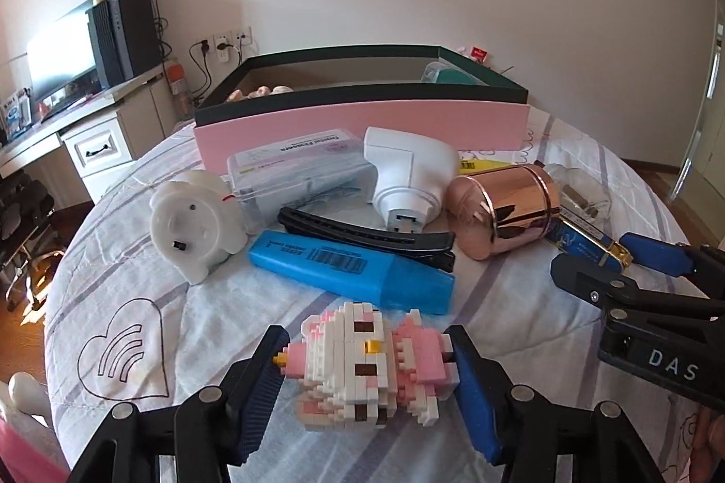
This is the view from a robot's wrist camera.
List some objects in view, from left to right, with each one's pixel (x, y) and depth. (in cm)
white plastic adapter: [193, 227]; 13.9 cm
clear plastic box: [325, 167]; 18.2 cm
blue highlighter: [385, 280]; 13.3 cm
white plastic adapter: [415, 172]; 15.9 cm
black hair clip: [434, 250]; 13.7 cm
pink box: [476, 125]; 23.7 cm
rose gold cylinder: [496, 211]; 13.6 cm

